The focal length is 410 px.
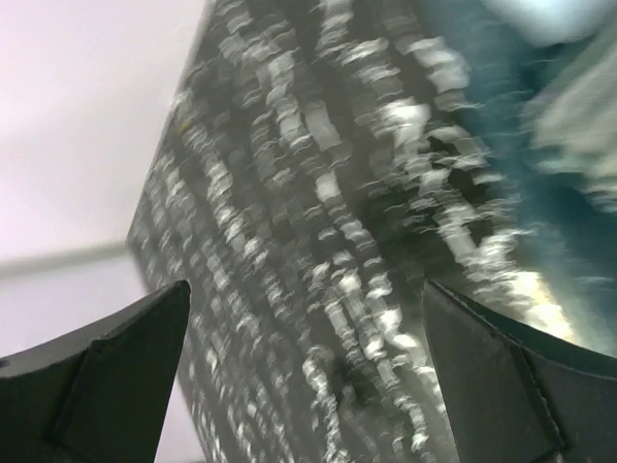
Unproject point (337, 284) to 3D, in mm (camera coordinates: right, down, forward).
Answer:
(34, 61, 469)

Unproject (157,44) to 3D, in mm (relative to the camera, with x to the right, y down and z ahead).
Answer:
(-226, -279, 604)

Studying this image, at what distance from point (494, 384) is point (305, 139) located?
408mm

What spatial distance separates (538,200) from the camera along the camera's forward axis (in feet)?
0.951

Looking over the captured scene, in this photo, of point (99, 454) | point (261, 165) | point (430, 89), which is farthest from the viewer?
point (261, 165)

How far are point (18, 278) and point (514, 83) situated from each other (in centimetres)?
106.9

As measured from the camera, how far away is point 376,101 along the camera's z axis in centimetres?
38.5

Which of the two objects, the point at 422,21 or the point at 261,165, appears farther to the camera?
the point at 261,165

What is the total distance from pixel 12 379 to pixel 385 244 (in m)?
0.365

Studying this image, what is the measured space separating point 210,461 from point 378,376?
2.084 ft

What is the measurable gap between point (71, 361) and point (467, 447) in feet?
0.325

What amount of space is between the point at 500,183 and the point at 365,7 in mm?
208

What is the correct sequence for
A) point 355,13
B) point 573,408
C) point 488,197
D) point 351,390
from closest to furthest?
point 573,408
point 488,197
point 355,13
point 351,390

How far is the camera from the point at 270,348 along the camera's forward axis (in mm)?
608

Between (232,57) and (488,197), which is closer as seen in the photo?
(488,197)

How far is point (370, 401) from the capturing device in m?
0.458

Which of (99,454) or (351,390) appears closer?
(99,454)

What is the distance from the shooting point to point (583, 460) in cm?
6.5

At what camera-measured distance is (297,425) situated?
23.05 inches

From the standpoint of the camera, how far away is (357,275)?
1.452 ft

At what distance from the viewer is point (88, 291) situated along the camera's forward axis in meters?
0.997

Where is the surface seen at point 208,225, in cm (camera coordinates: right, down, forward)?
(-17.1, -1.0, 69.5)

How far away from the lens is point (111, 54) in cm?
58.2
